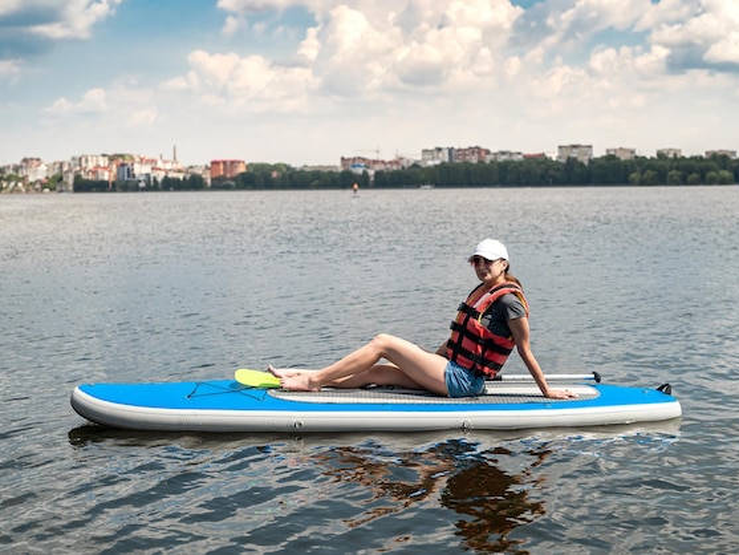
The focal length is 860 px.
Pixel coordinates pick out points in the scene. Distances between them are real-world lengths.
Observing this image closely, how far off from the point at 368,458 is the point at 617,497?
2.60m

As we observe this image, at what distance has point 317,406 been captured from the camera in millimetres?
9604

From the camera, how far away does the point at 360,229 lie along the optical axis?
55.2m

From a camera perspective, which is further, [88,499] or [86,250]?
[86,250]

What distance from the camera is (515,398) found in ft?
32.0

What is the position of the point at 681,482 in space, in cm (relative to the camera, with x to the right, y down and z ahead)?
(309, 203, 849)

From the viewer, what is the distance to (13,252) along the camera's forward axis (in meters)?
37.9

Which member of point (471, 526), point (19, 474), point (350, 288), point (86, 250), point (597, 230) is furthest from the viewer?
point (597, 230)

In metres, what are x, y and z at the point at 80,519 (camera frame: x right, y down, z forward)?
(-2.62, 2.19, 7.84)

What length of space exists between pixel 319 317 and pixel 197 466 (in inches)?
386

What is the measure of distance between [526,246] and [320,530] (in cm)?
3180

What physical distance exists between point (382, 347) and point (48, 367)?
23.3 feet

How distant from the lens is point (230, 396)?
391 inches

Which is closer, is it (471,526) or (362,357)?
(471,526)

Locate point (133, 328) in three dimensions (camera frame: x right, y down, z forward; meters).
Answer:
(-4.84, 1.05, 17.74)

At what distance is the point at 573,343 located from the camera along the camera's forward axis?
51.4ft

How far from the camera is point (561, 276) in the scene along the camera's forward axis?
26.2 m

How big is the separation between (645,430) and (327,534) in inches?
170

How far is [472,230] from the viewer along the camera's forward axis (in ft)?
173

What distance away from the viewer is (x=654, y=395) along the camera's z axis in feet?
33.3

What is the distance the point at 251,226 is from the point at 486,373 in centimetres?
5321

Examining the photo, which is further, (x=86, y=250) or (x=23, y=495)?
(x=86, y=250)

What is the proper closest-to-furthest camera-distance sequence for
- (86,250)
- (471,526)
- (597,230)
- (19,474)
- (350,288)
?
(471,526) < (19,474) < (350,288) < (86,250) < (597,230)
